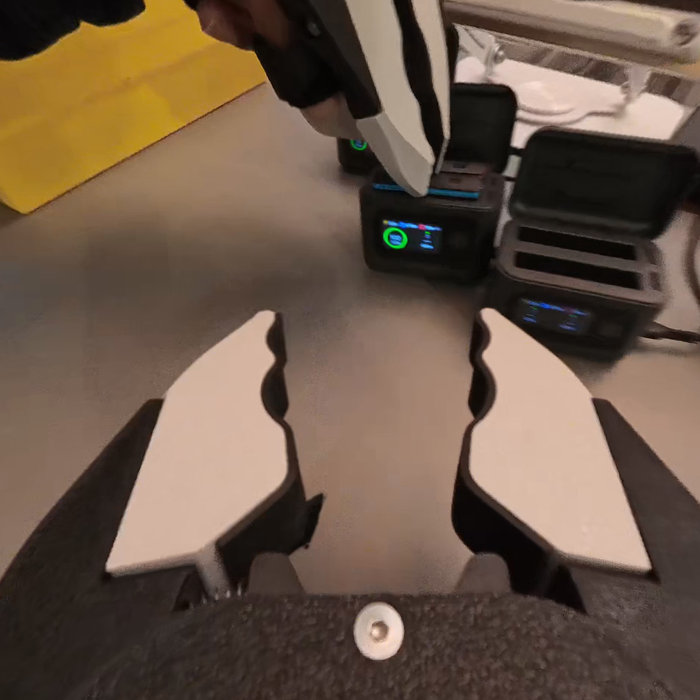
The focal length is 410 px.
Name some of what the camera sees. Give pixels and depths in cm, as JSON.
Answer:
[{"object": "yellow bin", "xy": [72, 125], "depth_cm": 30.5}, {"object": "empty open charger", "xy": [574, 274], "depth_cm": 18.9}]

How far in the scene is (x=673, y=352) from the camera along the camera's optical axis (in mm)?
208

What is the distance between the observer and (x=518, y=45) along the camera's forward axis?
2.105 metres

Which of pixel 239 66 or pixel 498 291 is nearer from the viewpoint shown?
pixel 498 291

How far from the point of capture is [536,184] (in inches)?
7.77

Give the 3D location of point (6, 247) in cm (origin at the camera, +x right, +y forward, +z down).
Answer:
(-22.5, 29.1, -6.9)

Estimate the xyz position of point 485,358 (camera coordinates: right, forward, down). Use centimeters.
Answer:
(3.4, 10.0, 0.2)

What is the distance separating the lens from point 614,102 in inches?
14.18

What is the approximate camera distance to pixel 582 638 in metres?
0.048

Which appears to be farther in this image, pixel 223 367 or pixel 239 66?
pixel 239 66

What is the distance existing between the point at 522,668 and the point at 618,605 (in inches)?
0.72

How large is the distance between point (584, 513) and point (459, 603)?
2.8cm

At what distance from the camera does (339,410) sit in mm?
203

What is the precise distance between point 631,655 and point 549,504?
2.3cm

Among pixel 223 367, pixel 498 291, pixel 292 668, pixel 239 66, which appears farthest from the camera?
pixel 239 66

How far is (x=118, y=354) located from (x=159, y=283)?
5.4 centimetres

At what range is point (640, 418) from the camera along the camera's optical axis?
18.8cm

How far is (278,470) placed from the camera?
76mm
